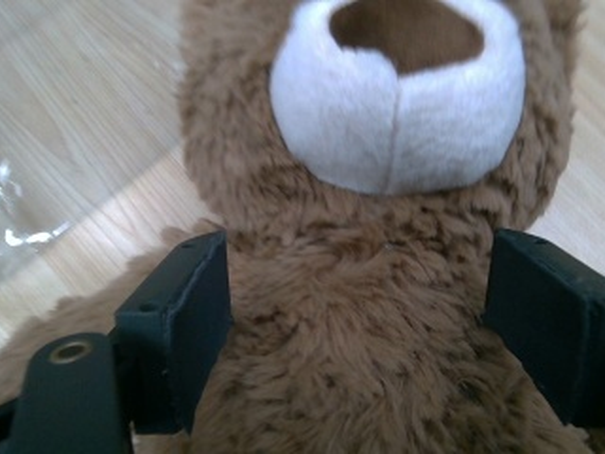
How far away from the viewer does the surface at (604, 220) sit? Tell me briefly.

Somewhere near 20.1 centimeters.

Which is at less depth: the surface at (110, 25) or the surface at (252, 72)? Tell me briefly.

The surface at (252, 72), by the look of it.

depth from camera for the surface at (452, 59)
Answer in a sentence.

The surface at (452, 59) sits about 9.7 centimeters away.

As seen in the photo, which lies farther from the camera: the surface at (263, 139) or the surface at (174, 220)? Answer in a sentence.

The surface at (174, 220) is the farther one.

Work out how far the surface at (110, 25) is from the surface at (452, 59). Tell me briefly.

Straight line: 20.2 centimeters.

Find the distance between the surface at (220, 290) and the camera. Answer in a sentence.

The depth is 9.4 centimeters.

